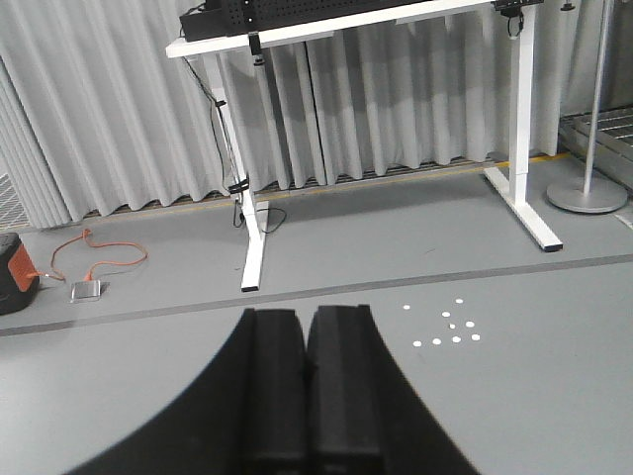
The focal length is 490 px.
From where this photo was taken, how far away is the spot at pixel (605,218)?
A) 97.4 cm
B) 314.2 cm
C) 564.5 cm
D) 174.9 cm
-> D
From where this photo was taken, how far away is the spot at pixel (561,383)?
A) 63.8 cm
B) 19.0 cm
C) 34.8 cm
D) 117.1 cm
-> D
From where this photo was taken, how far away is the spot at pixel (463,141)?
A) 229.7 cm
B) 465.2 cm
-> A
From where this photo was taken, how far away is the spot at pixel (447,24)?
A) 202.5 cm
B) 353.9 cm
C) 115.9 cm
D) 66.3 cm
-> A
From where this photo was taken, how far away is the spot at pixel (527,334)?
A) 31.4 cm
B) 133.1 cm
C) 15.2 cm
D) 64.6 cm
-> B
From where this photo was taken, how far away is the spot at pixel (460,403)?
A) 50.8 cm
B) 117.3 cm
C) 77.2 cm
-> B
